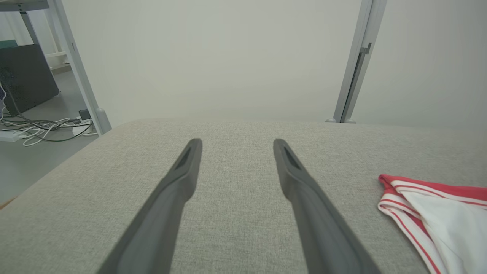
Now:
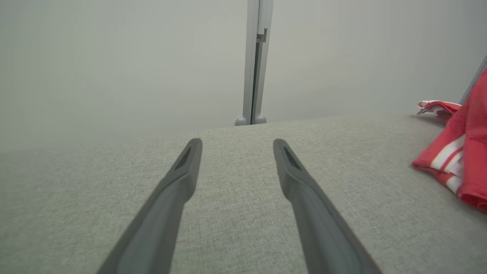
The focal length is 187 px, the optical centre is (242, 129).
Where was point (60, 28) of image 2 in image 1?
[216, 41]
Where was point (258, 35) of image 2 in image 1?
[362, 48]
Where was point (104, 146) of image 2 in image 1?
[255, 121]
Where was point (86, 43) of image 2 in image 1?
[230, 52]
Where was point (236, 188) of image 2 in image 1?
[351, 155]
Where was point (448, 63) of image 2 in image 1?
out of view
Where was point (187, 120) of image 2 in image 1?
[286, 114]
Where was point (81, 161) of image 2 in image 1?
[248, 127]
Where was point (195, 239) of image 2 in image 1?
[332, 170]
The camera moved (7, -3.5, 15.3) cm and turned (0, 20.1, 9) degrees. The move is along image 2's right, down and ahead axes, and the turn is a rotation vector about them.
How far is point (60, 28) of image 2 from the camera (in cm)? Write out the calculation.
Match in image 1: (216, 41)
Lens distortion: too large to triangulate
Estimated depth ≈ 40.0 cm
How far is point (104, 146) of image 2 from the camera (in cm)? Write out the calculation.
Match in image 1: (255, 121)
Lens distortion: small
Without the rotation = (255, 121) rotated by (0, -20.1, -9) degrees = (187, 124)
Parallax in x = 187 - 104 = 83 px
Pixels from centre = 187 - 242 = -55 px
Depth = (focal length * move right - pixels from centre * move ahead) / parallax = (187 * 7 - (-55) * 15.3) / 83 = (1309 - (-841.5)) / 83 = 2150.5 / 83 = 25.9 cm
